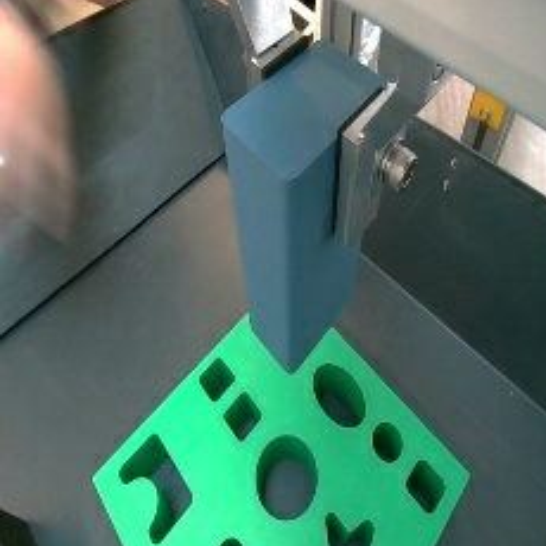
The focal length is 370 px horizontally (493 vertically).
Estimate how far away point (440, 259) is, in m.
0.408
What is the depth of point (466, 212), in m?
0.366
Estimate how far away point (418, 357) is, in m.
0.416
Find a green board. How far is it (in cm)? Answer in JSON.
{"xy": [369, 483], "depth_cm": 30.8}
